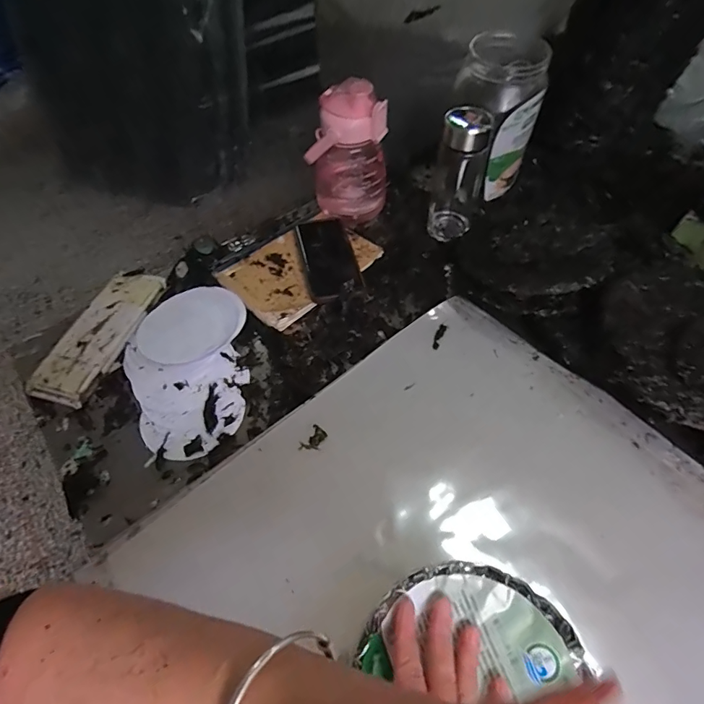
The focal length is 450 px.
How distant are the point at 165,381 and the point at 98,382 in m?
0.084

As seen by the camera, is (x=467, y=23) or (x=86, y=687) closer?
(x=86, y=687)

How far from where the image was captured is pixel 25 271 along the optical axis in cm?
153.5

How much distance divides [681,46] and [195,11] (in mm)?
1193

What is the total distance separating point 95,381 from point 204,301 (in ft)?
0.547

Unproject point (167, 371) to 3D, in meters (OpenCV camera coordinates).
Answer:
(-0.226, 0.023, 0.551)

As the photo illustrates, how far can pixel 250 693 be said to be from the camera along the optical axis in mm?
177

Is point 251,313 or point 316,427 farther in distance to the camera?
point 251,313

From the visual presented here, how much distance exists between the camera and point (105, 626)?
221mm

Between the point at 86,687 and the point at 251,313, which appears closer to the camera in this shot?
the point at 86,687

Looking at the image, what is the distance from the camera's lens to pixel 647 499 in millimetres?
445

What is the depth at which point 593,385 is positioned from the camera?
0.518m

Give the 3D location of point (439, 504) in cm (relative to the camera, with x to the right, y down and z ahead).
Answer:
(8.8, 15.2, 44.8)

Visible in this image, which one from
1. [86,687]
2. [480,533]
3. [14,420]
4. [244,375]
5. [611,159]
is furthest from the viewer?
[14,420]

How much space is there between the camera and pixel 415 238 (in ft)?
2.286

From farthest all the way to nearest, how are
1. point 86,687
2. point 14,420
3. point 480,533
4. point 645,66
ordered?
point 14,420 > point 645,66 > point 480,533 > point 86,687

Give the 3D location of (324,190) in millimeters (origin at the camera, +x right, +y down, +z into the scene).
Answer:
(-43, -257, 715)

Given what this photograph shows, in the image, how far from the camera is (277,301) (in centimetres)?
61.0

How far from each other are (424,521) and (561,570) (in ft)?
0.424

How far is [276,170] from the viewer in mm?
1754

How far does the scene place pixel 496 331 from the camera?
22.50 inches

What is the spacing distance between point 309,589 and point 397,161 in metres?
0.660

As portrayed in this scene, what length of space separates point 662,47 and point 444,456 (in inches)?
26.88
